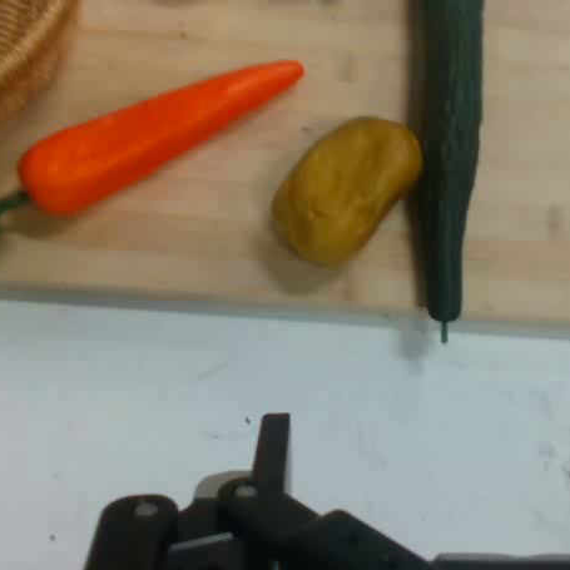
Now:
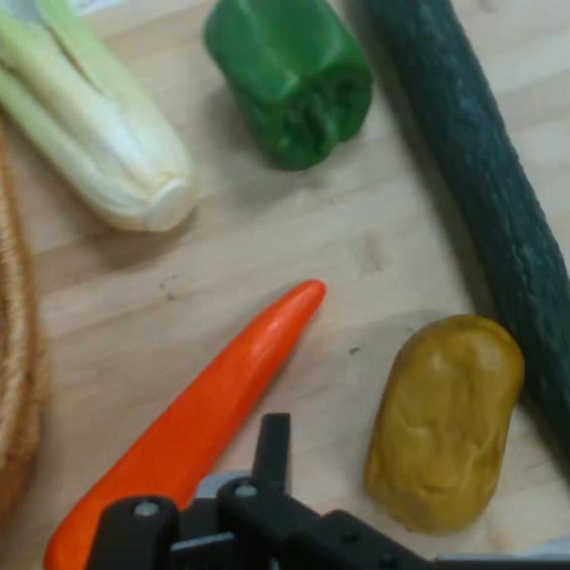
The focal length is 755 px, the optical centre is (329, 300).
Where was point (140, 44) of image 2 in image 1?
out of view
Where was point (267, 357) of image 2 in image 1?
[239, 98]
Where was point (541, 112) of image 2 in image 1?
[519, 20]
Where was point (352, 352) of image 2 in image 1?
[303, 130]
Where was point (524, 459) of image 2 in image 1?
[394, 248]
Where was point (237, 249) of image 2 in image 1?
[249, 23]
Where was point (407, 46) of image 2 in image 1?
out of view
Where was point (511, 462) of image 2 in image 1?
[383, 246]
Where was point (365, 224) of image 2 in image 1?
[353, 45]
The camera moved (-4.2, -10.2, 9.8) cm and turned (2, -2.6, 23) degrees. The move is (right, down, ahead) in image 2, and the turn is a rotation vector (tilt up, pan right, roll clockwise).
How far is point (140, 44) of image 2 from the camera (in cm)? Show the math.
Match in image 1: out of view, so can't triangulate
Depth ≈ 43.2 cm
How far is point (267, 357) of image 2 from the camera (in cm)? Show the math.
Match in image 1: (239, 98)
Lens distortion: small
Without the rotation = (239, 98) rotated by (-2, 2.6, -23) degrees = (208, 170)
Shift in y = 170 - 357 = -187 px
Pixels from centre = 170 - 300 = -130 px
Depth = (focal length · move down - pixels from centre · move ahead) / shift = (755 · (-10.2) - (-130) · 9.8) / (-187) = (-7701 - (-1274)) / (-187) = -6427 / (-187) = 34.4 cm
